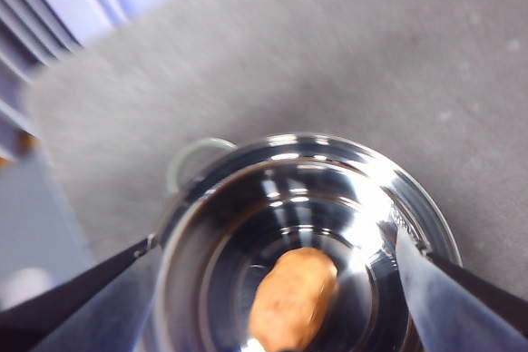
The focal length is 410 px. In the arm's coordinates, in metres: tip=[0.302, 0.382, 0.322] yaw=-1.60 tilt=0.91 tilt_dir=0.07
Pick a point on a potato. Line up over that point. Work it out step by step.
Potato: at (292, 300)
Where the gripper would land: (309, 341)
Error right in the picture ≈ -0.012 m
Error up in the picture ≈ 0.027 m
Picture right, in the arm's axes = (cos(yaw), sin(yaw)) = (cos(-1.60), sin(-1.60)) = (-0.029, -1.000)
Picture up, in the arm's axes = (-sin(yaw), cos(yaw)) = (1.000, -0.029)
Move = error right × picture right + error up × picture up = -0.012 × (-0.029, -1.000) + 0.027 × (1.000, -0.029) = (0.027, 0.011) m
New position = tip + move = (0.302, 0.382) + (0.027, 0.011) = (0.329, 0.393) m
Length of the move = √(0.027² + 0.011²) = 0.029 m
Already lined up (within 0.02 m)? 0.029 ≥ 0.02, so no
